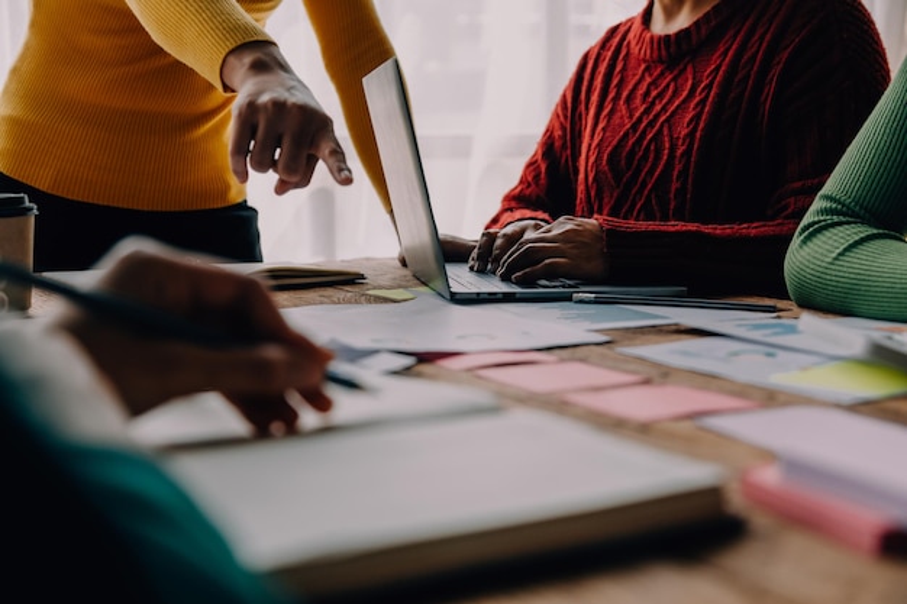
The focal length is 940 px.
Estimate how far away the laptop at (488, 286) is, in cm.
109.6
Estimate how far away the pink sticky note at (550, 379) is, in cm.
65.3
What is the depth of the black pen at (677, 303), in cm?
101.0
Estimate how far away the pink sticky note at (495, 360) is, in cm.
71.5
